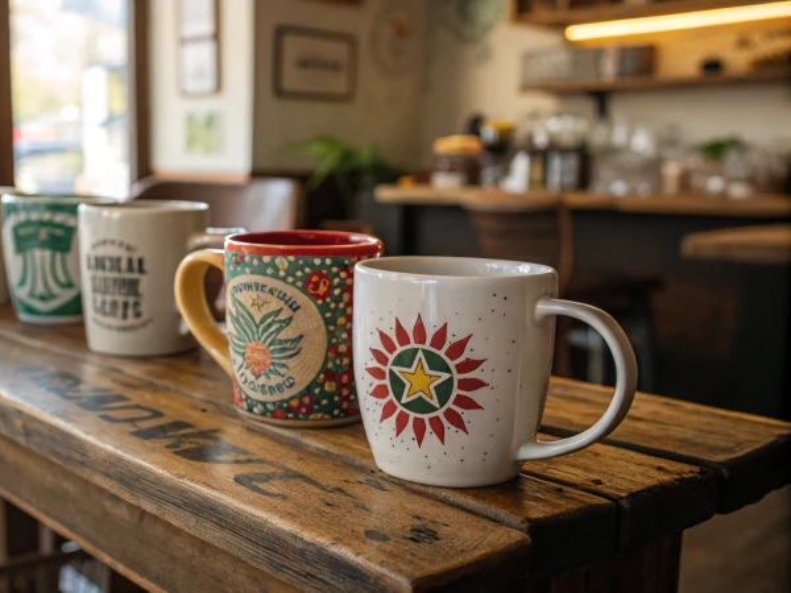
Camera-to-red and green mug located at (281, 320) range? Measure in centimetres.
71.6 cm
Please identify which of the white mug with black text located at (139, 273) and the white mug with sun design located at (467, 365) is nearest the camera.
the white mug with sun design
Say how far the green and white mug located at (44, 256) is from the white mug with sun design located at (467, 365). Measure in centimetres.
40.8 cm
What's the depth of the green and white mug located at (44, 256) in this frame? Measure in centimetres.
95.2 cm
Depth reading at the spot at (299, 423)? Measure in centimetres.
72.9 cm
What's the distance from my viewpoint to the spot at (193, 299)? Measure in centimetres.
80.2 cm
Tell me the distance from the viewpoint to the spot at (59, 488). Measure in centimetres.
76.6 cm
